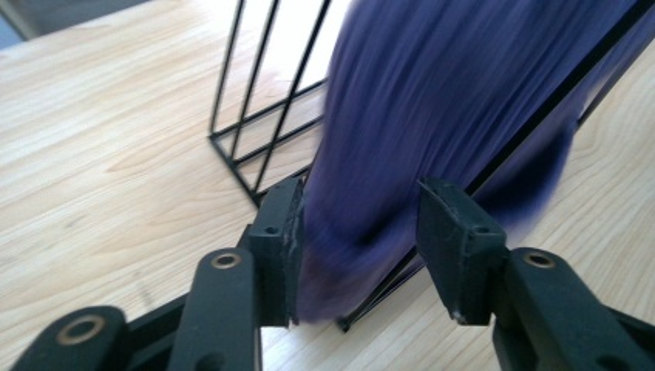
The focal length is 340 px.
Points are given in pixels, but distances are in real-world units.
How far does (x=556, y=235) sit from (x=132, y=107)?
0.313 meters

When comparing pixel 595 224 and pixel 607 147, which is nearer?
pixel 595 224

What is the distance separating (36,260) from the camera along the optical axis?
194mm

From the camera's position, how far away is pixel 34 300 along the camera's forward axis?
18.2 cm

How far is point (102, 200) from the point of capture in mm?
215

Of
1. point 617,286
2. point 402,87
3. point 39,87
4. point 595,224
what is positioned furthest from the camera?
point 39,87

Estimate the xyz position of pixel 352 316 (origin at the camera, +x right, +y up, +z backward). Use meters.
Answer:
(0.013, -0.068, -0.175)

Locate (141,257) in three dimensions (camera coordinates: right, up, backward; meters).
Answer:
(-0.110, -0.042, -0.196)

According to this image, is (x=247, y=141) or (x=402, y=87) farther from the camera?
(x=247, y=141)

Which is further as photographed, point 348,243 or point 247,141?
point 247,141

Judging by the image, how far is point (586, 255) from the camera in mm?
201

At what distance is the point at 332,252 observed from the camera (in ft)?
0.432

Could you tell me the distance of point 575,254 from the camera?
0.662 ft

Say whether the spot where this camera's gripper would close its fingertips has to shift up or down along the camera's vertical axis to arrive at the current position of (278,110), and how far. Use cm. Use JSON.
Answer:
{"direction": "up", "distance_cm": 6.5}

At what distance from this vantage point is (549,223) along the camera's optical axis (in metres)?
0.212

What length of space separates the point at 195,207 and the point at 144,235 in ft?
0.110

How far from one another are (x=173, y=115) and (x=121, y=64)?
83 millimetres

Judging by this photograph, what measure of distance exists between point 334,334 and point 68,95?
10.68 inches

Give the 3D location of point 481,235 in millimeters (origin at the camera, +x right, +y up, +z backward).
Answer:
(33, -11, -71)

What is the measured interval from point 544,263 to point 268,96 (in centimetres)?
23.6

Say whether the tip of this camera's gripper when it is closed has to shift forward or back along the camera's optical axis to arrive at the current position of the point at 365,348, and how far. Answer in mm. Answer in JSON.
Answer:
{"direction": "forward", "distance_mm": 60}

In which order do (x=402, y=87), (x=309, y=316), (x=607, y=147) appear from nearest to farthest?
(x=402, y=87)
(x=309, y=316)
(x=607, y=147)

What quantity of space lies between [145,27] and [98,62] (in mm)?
58

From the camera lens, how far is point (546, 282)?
61 millimetres

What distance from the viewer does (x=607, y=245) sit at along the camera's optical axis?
20.5 centimetres

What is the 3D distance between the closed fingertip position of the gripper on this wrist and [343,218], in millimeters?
13

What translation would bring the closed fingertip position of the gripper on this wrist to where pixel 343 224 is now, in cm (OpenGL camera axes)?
(-0.4, -0.7, -1.3)
